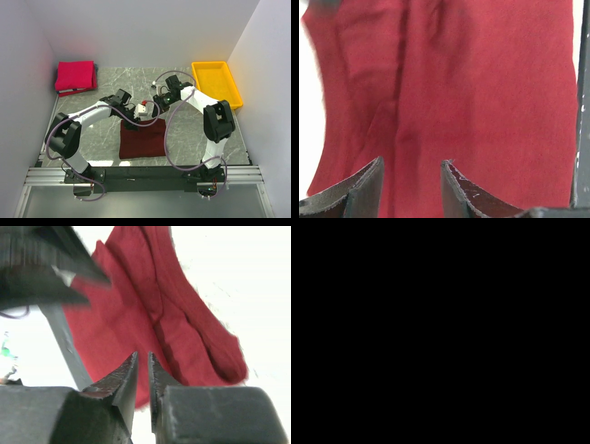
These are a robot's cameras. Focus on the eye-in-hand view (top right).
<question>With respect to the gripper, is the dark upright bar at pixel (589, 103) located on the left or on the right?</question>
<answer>I'm going with right.</answer>
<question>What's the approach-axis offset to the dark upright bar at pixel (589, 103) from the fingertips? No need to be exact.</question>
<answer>11 cm in the pointing direction.</answer>
